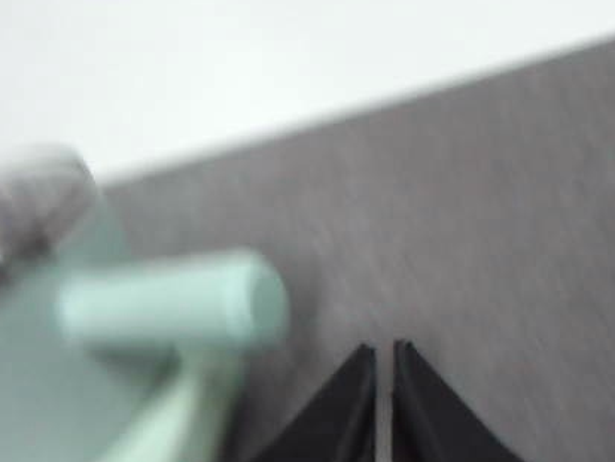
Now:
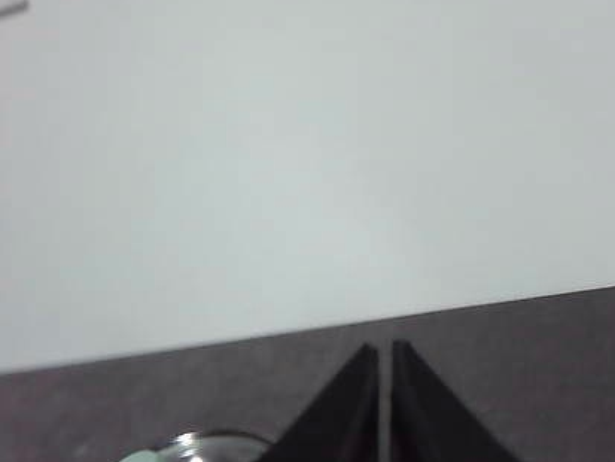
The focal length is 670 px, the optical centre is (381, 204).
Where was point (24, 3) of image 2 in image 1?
out of view
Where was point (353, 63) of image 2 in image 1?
out of view
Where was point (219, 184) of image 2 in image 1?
out of view
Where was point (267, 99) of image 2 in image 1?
out of view
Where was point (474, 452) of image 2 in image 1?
on the gripper
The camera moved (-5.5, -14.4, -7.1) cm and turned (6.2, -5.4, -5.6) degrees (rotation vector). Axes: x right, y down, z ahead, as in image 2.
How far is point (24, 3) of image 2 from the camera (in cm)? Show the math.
Match in image 1: out of view, so can't triangulate
Depth: about 77.4 cm
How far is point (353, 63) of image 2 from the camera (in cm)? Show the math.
Match in image 1: out of view, so can't triangulate
Depth: about 73.9 cm
